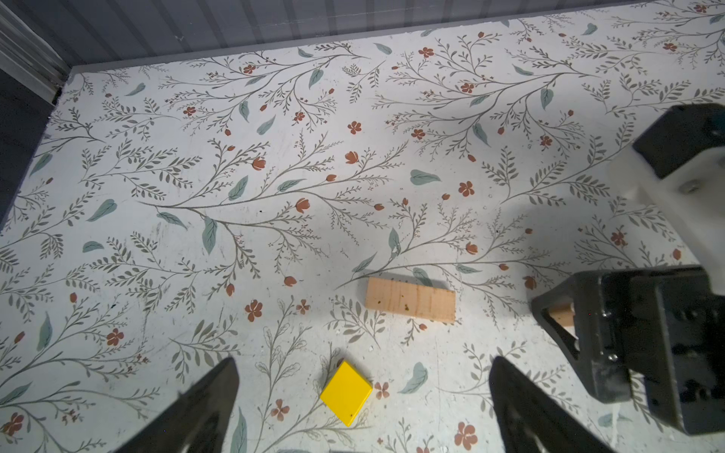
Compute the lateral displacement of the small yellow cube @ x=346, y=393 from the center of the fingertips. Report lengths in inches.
left by 0.4 in
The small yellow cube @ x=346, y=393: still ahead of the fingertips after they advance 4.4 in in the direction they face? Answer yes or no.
no
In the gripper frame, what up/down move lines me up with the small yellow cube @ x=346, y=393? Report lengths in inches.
down by 4.2 in
